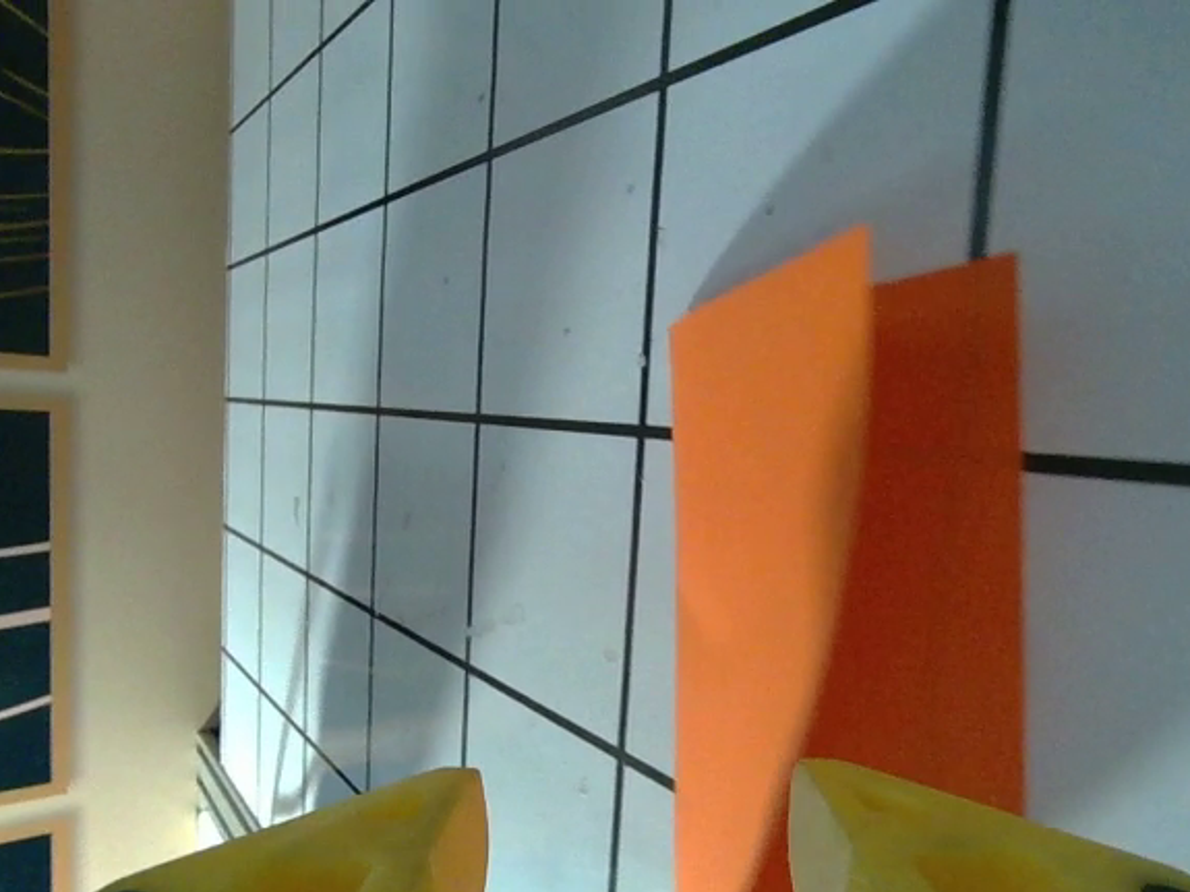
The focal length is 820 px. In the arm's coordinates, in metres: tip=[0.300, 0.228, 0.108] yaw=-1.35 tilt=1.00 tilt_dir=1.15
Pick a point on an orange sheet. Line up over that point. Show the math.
Orange sheet: pixel (797, 501)
Where the gripper would land: (1040, 701)
Error right in the picture ~ -0.054 m
Error up in the picture ~ 0.041 m
Picture right, in the arm's axes = (cos(yaw), sin(yaw)) = (cos(-1.35), sin(-1.35)) = (0.219, -0.976)
Picture up, in the arm's axes = (-sin(yaw), cos(yaw)) = (0.976, 0.219)
Move = error right * picture right + error up * picture up = -0.054 * (0.219, -0.976) + 0.041 * (0.976, 0.219) = (0.028, 0.062) m
Goal = tip + move = (0.300, 0.228) + (0.028, 0.062) = (0.328, 0.290) m
Length of the move = sqrt(0.028**2 + 0.062**2) = 0.068 m
Lined up to begin with (within 0.02 m)? 0.068 >= 0.02, so no
